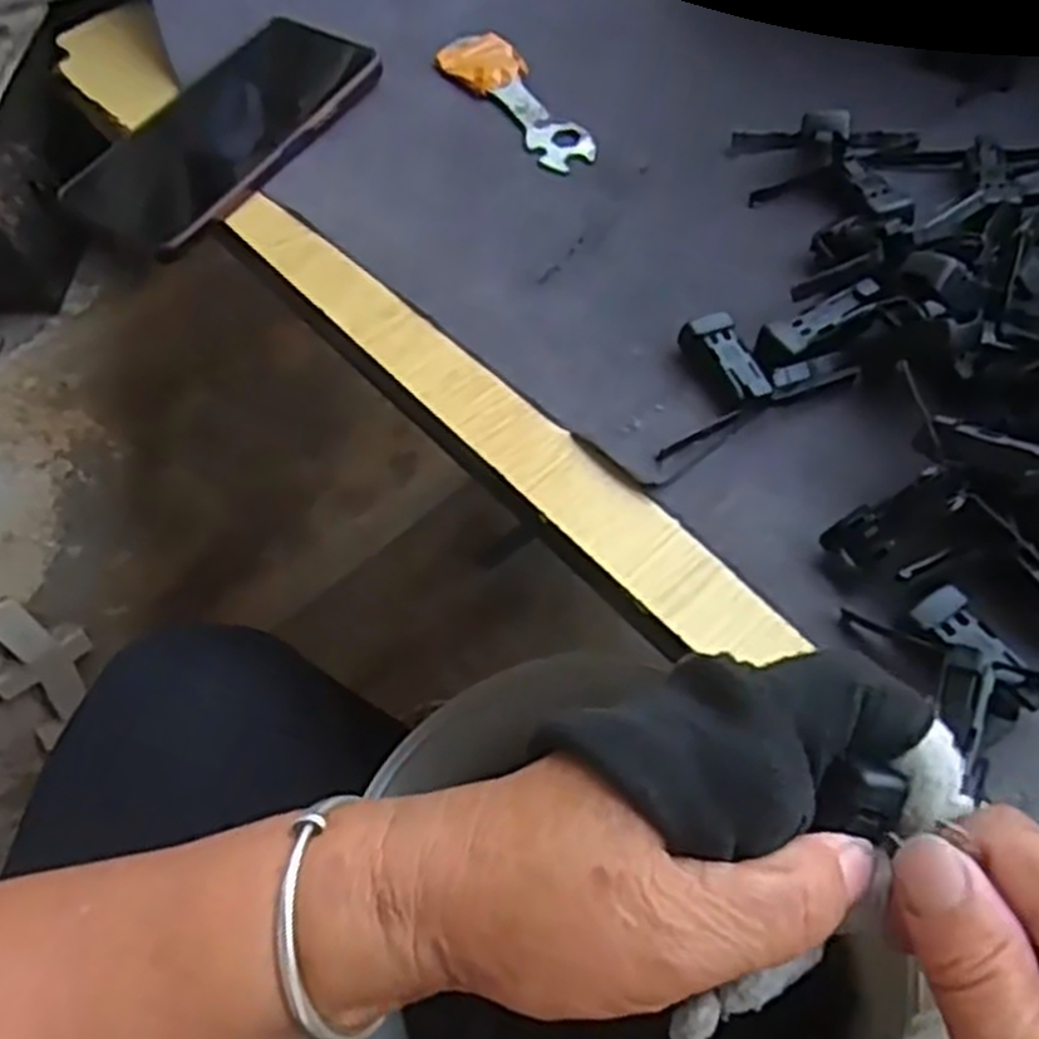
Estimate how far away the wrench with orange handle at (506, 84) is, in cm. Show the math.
Edges: (457, 39), (591, 163)
Actual size ~ 9.2 cm
Size in pixels = sqrt((591 - 457)**2 + (163 - 39)**2) = 183 px
Focal length ~ 980 px
Distance = focal length * actual size / size in pixels = 980 * 9.2 / 183 = 49.3 cm
